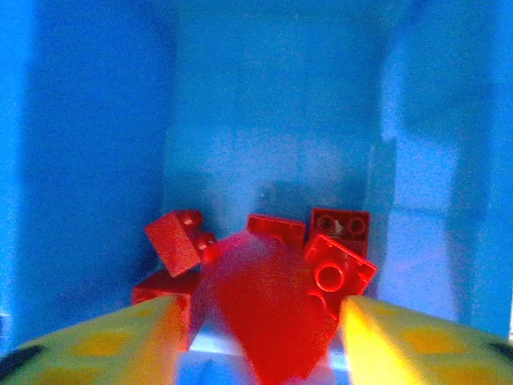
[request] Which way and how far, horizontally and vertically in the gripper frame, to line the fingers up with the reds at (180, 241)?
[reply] 4.3 centimetres to the left, then 2.5 centimetres down
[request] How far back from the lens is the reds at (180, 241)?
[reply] 16.9 centimetres
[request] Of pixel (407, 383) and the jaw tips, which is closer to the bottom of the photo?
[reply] pixel (407, 383)
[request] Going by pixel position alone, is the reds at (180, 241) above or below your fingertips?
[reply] above
